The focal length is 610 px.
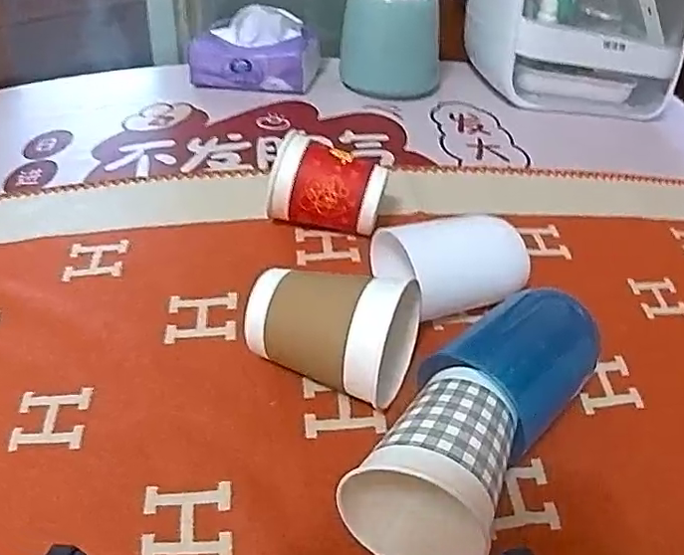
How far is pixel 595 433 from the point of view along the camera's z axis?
1.125ft

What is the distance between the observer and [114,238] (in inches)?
18.22

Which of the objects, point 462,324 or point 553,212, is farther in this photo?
point 553,212

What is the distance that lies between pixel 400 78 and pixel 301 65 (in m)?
0.111

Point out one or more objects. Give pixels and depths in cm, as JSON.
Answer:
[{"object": "teal canister", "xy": [392, 34], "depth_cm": 63.4}, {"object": "brown paper cup", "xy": [334, 341], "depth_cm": 32.0}, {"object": "red cup", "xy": [324, 185], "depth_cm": 43.9}, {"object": "purple tissue box", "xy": [257, 59], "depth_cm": 65.9}, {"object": "white appliance", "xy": [582, 20], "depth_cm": 62.5}, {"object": "white cup", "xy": [455, 263], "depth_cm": 37.7}]

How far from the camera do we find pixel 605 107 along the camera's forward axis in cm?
70.3

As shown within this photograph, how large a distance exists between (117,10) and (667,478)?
81.5 centimetres

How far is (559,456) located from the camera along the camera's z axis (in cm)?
32.9

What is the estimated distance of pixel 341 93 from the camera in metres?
0.692

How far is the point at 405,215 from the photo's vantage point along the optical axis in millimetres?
502

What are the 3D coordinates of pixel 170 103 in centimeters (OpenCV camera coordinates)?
(-18.9, -20.2, 65.9)

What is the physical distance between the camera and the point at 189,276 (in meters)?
0.429

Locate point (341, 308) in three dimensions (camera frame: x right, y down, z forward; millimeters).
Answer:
(-1, 16, 322)

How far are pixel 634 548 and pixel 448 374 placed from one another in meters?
0.145

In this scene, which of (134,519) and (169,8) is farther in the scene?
(169,8)

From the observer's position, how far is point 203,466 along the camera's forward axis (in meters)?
0.310

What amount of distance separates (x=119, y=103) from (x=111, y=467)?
49.1cm

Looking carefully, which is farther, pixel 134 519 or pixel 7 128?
pixel 7 128
